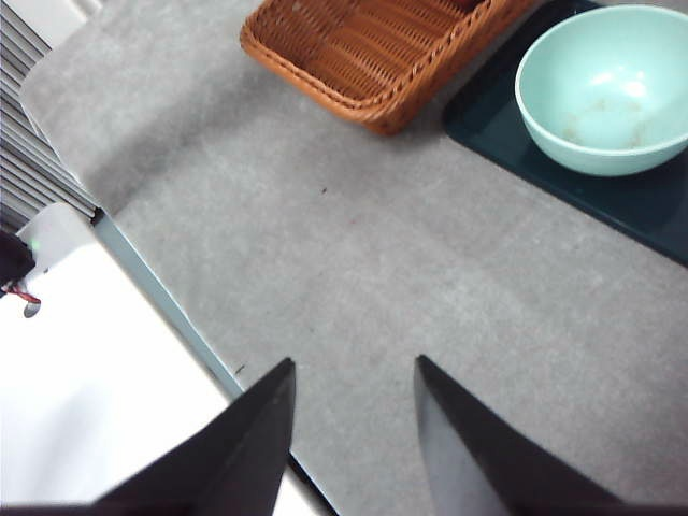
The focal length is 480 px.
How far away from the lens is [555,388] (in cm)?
28.8

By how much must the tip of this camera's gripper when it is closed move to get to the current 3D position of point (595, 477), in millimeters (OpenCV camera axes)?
(130, 90, 140)

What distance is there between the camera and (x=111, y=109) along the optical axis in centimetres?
55.1

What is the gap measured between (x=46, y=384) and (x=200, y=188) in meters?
0.209

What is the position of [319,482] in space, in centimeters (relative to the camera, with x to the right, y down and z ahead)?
(-2.1, 14.2, 30.6)

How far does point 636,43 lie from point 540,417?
10.18 inches

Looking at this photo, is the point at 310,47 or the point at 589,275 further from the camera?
the point at 310,47

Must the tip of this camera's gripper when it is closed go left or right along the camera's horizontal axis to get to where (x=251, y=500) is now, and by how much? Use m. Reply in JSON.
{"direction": "left", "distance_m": 0.019}

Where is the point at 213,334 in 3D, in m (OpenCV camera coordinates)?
(-0.108, 0.061, 0.377)

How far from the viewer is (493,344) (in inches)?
12.20

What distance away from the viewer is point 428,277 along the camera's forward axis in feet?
1.126

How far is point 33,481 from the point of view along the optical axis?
0.367 metres

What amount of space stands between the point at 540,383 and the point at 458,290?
0.077 meters

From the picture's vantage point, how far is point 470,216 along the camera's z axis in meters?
0.355

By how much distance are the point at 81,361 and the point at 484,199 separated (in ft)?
1.148

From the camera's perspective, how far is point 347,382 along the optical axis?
0.328 meters

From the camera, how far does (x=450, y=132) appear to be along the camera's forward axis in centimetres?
39.1

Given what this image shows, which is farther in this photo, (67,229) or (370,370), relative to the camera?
(67,229)

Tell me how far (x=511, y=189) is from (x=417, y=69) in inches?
4.34

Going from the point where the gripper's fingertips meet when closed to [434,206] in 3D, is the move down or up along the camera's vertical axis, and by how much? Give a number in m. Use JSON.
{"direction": "up", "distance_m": 0.067}

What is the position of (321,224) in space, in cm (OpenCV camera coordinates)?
(-2.5, -2.6, 39.2)

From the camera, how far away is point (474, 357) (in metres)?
0.310

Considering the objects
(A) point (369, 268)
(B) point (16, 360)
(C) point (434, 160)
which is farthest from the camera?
(B) point (16, 360)

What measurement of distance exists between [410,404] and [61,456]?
27.0 centimetres

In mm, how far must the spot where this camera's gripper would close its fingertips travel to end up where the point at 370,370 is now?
209

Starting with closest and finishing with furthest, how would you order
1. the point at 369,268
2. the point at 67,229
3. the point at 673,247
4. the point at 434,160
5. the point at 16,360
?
the point at 673,247, the point at 369,268, the point at 434,160, the point at 16,360, the point at 67,229
